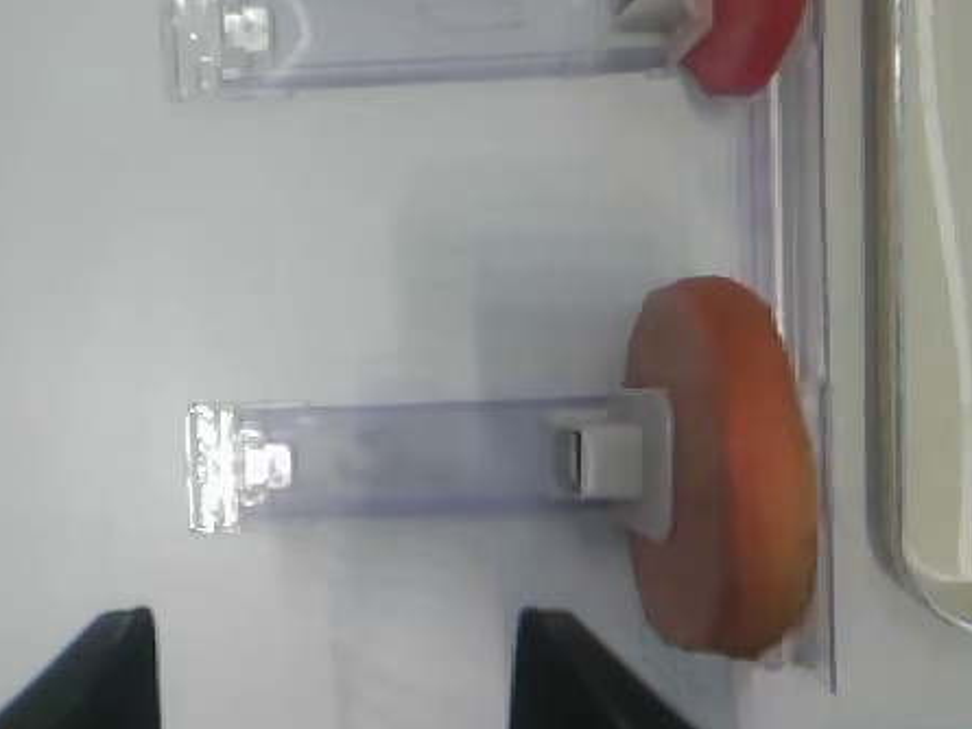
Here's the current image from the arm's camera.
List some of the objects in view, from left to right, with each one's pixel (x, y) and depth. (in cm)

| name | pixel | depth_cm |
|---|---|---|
| clear plastic rail | [245, 463] | 31.8 |
| orange oval object | [735, 572] | 22.8 |

